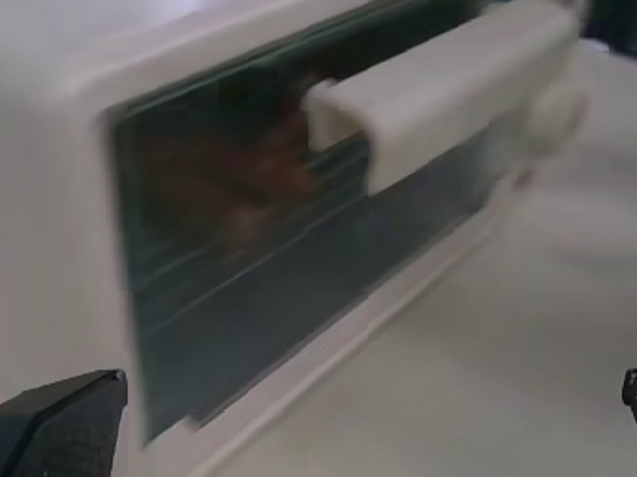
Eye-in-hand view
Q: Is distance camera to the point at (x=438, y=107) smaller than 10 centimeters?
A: Nope.
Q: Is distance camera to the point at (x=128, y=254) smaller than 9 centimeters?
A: Nope.
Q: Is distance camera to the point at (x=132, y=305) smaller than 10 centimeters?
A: Nope.
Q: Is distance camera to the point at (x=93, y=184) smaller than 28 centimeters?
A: Yep.
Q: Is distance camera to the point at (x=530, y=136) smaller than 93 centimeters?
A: Yep.
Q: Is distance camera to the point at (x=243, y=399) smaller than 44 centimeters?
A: Yep.
